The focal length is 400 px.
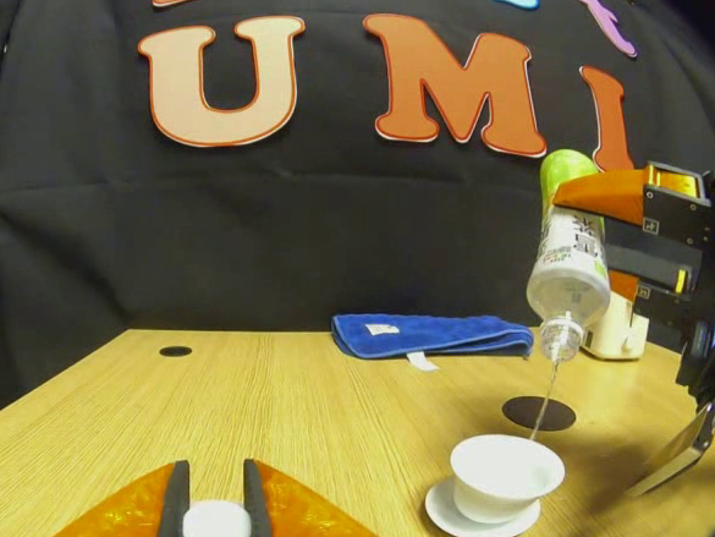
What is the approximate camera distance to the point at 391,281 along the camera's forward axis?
0.748 meters

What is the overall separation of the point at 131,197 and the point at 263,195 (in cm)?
24.0

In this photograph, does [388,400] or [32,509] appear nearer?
[32,509]

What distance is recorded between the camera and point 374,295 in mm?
748

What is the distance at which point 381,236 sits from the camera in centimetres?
72.6

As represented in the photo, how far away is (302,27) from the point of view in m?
0.617

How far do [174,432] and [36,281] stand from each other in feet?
1.537

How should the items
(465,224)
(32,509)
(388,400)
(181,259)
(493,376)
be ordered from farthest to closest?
1. (465,224)
2. (181,259)
3. (493,376)
4. (388,400)
5. (32,509)

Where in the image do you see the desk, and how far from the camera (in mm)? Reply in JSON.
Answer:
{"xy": [190, 407], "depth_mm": 382}

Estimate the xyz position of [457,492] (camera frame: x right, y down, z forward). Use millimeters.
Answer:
(83, 162, 221)

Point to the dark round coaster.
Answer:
(539, 414)

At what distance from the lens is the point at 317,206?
68.9 cm

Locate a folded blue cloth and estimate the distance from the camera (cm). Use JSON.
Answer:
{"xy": [430, 334], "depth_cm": 68.6}

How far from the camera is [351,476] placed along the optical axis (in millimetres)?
291

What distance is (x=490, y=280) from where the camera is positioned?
77.8cm

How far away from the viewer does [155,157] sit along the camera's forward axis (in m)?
0.602

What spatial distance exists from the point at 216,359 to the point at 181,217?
11.56 inches

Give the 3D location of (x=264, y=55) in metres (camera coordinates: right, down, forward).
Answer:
(-0.129, -0.448, 0.614)

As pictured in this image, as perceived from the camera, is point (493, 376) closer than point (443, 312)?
Yes

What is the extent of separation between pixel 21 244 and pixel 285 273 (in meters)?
0.495

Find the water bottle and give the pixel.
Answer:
(567, 267)
